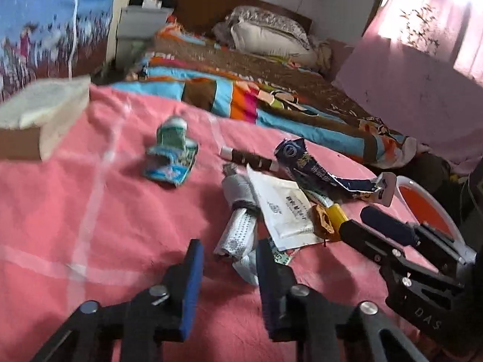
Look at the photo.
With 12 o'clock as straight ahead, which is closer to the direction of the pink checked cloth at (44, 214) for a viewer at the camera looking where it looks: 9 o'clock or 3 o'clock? 9 o'clock.
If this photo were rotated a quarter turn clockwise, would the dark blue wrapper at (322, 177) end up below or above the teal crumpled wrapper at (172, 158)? Below.
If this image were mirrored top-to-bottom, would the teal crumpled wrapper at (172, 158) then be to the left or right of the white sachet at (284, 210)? Left.
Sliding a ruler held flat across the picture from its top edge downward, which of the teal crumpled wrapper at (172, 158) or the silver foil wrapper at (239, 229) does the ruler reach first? The teal crumpled wrapper.
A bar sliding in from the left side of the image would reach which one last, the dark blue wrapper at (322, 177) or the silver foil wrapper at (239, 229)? The dark blue wrapper.
